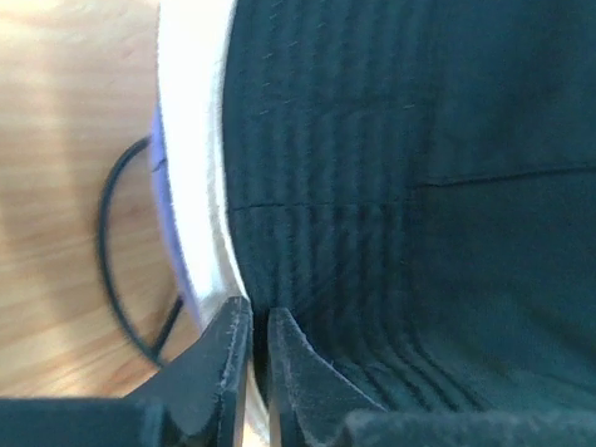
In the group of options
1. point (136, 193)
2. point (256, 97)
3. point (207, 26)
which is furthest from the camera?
point (136, 193)

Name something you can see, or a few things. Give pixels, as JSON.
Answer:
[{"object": "black hat", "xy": [533, 129]}]

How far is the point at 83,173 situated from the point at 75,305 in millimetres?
64

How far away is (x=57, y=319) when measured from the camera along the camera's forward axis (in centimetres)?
21.9

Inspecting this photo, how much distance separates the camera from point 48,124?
0.24m

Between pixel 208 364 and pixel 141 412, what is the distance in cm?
5.9

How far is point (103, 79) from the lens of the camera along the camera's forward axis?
281mm

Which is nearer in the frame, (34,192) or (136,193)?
(34,192)

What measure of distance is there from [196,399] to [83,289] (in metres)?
0.17

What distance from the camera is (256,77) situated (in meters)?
0.16

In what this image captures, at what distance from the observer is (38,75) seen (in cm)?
24.2

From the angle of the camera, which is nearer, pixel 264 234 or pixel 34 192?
pixel 264 234

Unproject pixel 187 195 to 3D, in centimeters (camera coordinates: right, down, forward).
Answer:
(-2.9, -0.7, 13.8)

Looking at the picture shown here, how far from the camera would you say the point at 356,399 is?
8.4cm

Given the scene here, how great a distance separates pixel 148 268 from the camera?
0.28m

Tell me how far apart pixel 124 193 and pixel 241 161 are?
0.14 metres

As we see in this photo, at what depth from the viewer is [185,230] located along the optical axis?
5.42 inches

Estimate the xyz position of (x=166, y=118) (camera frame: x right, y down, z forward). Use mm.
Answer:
(-33, -26, 135)
